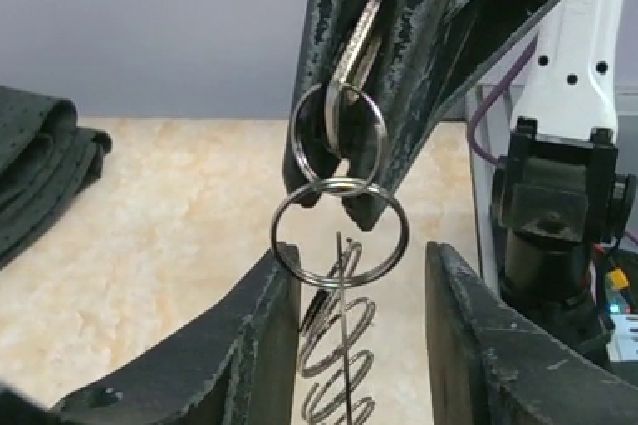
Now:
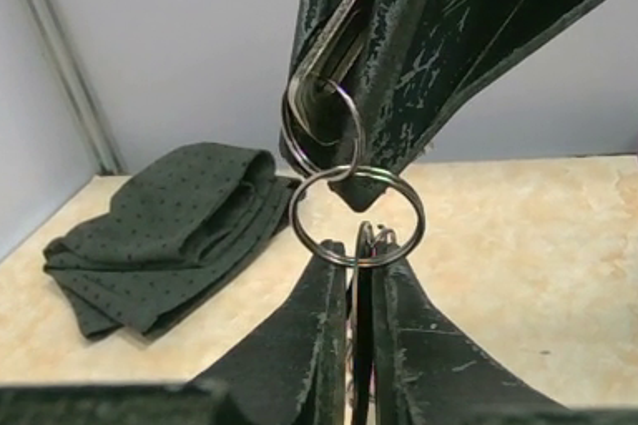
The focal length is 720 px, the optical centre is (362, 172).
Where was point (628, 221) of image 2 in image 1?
[444, 190]
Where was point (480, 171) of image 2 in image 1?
hidden
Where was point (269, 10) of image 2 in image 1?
out of view
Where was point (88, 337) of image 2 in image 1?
out of view
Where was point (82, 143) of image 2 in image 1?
out of view
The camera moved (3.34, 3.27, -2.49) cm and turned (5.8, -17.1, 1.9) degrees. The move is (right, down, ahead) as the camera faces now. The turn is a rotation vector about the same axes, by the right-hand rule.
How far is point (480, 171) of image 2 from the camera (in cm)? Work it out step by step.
Match in image 1: hidden, so can't triangulate
Estimated depth ≈ 76.6 cm
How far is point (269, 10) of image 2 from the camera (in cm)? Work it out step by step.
Match in image 1: out of view, so can't triangulate
Estimated depth ≈ 83.0 cm
